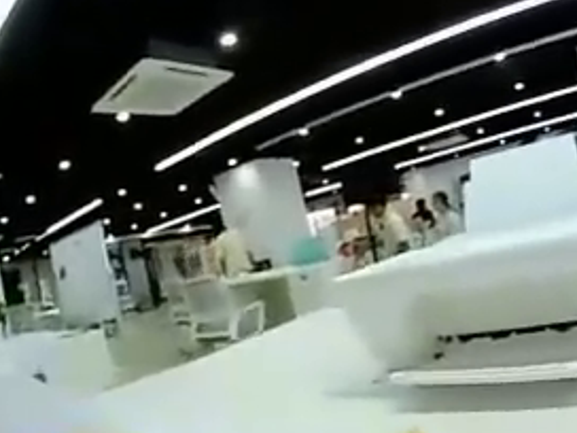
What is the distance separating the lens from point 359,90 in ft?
16.858

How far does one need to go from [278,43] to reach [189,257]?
281.3cm

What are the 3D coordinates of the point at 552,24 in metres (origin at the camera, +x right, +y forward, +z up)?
(3.043, 4.136, 2.230)

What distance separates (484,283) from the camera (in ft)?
1.418

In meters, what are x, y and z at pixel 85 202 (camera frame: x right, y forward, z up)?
(-2.448, 5.033, 0.190)

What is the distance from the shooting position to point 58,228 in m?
4.939

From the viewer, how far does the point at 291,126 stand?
5.415 m

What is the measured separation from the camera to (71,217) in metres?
4.991

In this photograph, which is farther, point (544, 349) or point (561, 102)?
point (561, 102)

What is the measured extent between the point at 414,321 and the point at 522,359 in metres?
0.142

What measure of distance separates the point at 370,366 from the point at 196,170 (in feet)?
16.663

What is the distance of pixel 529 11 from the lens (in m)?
3.924

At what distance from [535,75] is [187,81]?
14.574ft

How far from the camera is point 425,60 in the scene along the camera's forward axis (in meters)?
4.737

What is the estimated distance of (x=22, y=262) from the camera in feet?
15.527

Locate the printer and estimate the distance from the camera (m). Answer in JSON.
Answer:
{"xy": [520, 289], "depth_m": 0.443}

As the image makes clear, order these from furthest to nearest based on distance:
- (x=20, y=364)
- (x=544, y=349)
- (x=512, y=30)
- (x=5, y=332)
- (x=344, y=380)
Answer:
1. (x=512, y=30)
2. (x=5, y=332)
3. (x=20, y=364)
4. (x=344, y=380)
5. (x=544, y=349)

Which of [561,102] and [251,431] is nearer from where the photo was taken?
[251,431]

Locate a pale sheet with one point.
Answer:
(9, 417)
